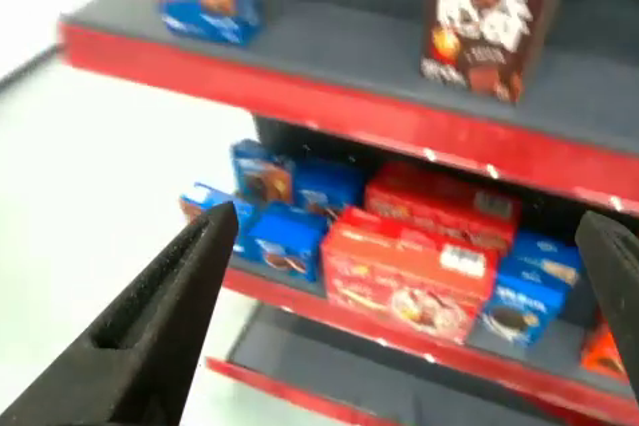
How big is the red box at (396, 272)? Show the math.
True size ~ 23.5 cm
Endpoints: (323, 249), (483, 301)
Size in pixels = sqrt((483 - 323)**2 + (301 - 249)**2) = 168 px
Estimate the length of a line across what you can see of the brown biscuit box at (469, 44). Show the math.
True size ~ 9.4 cm
Endpoints: (424, 40), (539, 51)
Size in pixels = sqrt((539 - 424)**2 + (51 - 40)**2) = 116 px
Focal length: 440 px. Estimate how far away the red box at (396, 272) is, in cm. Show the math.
Distance = focal length * true size / size in pixels = 440 * 23.5 / 168 = 61.5 cm
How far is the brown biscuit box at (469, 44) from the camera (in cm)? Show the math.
Distance = focal length * true size / size in pixels = 440 * 9.4 / 116 = 35.7 cm
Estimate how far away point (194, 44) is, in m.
0.42
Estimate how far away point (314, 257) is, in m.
0.74
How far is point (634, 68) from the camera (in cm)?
42.0
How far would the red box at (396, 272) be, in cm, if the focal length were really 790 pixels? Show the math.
Distance = focal length * true size / size in pixels = 790 * 23.5 / 168 = 110.5 cm
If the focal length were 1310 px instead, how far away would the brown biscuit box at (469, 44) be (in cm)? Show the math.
Distance = focal length * true size / size in pixels = 1310 * 9.4 / 116 = 106.2 cm
